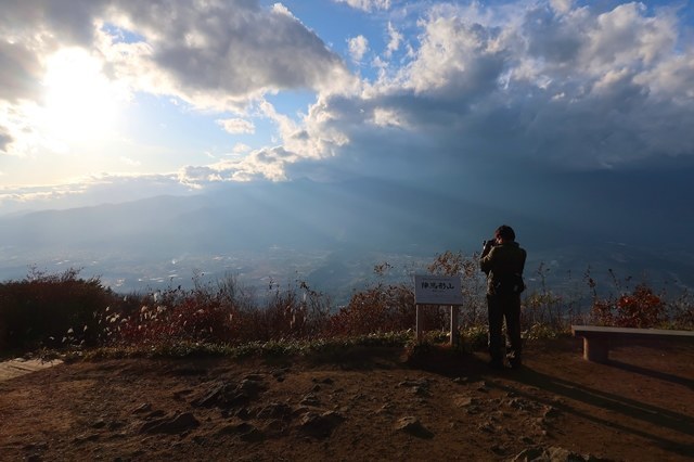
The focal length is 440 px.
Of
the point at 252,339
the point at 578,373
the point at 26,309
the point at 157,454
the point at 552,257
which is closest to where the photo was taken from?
the point at 157,454

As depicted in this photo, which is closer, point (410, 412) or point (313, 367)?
point (410, 412)

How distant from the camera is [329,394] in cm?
531

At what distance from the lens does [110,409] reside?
5.32 metres

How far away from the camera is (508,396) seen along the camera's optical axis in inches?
201

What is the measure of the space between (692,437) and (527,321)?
15.8 ft

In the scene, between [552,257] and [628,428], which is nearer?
[628,428]

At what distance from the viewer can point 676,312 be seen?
28.9 feet

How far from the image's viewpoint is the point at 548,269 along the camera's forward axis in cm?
1010

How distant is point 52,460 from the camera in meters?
4.07

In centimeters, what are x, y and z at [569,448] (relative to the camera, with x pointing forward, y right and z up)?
(387, 195, -190)

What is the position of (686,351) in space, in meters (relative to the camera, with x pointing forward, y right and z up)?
(6.77, 5.20, -1.85)

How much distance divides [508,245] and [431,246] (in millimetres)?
67102

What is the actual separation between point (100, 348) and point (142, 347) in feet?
3.25

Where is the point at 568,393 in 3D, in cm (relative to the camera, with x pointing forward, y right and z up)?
(521, 261, -191)

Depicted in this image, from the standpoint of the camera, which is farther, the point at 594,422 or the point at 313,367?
the point at 313,367

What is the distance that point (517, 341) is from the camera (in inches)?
240

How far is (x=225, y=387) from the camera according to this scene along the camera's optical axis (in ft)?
17.7

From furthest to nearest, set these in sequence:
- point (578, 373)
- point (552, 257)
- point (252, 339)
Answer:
point (552, 257)
point (252, 339)
point (578, 373)

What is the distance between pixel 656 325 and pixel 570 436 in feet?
18.1

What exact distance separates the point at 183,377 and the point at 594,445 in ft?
17.1

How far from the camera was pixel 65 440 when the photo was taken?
449 cm

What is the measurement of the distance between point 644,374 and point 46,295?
43.0 ft
